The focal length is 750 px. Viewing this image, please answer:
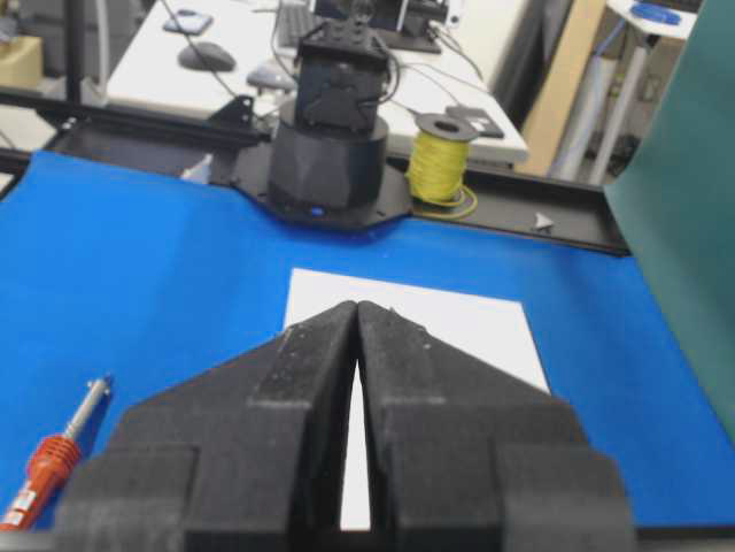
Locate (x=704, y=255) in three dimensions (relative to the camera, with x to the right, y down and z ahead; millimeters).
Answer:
(276, -25, 602)

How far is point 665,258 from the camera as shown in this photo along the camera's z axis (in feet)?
2.194

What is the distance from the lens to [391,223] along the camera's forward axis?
735 millimetres

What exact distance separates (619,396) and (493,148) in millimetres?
558

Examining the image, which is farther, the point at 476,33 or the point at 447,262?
the point at 476,33

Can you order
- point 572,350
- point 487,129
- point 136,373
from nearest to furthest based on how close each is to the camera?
point 136,373 < point 572,350 < point 487,129

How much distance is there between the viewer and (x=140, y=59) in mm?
1111

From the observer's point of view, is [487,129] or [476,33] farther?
[476,33]

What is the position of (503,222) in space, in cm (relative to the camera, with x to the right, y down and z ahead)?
(14.7, -6.7, 78.0)

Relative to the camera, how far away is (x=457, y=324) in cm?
60.4

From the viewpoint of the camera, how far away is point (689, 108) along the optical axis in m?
0.635

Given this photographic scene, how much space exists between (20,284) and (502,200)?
0.497 metres

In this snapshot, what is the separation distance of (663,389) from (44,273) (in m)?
0.493

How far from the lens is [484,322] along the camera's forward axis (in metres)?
0.613

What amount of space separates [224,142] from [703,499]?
0.594 metres

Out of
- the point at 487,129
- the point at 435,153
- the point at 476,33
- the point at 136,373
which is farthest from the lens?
the point at 476,33

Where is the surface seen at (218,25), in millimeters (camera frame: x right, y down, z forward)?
(-256, -464, 1327)

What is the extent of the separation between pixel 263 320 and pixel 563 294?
0.909 feet

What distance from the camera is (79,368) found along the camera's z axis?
494 mm

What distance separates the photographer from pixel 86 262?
0.604 meters

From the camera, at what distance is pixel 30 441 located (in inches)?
17.05

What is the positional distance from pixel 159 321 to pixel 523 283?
1.065 feet
